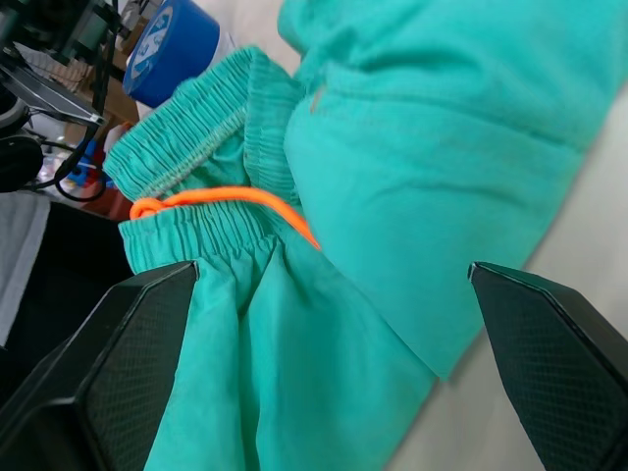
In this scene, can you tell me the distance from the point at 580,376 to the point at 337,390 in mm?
85

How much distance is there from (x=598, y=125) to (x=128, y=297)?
13.8 centimetres

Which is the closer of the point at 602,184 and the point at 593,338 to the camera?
the point at 593,338

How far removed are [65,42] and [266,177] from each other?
13.8 cm

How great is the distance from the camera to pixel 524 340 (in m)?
0.08

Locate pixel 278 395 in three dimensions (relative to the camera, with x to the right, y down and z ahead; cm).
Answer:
(-1.2, 5.7, 13.2)

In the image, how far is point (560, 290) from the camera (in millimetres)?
73

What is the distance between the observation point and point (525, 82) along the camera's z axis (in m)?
0.11

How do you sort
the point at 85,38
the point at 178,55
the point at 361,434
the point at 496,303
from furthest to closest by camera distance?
the point at 178,55, the point at 85,38, the point at 361,434, the point at 496,303

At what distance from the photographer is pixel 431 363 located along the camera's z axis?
0.12 m

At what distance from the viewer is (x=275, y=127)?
0.569 feet

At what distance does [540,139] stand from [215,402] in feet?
0.45

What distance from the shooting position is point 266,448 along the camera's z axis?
0.411 feet

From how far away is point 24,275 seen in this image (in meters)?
0.54

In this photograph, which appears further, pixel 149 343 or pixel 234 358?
pixel 234 358

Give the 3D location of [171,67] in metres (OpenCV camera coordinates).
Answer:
(-0.128, -0.151, 0.343)

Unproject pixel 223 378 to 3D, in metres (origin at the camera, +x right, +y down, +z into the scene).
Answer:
(-0.032, 0.053, 0.138)

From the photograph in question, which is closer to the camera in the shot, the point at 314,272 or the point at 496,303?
the point at 496,303

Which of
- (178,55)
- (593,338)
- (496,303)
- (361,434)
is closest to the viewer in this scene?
(593,338)

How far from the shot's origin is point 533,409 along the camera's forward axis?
75 millimetres

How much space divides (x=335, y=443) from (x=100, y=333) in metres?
0.10

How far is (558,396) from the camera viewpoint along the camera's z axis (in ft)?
0.22
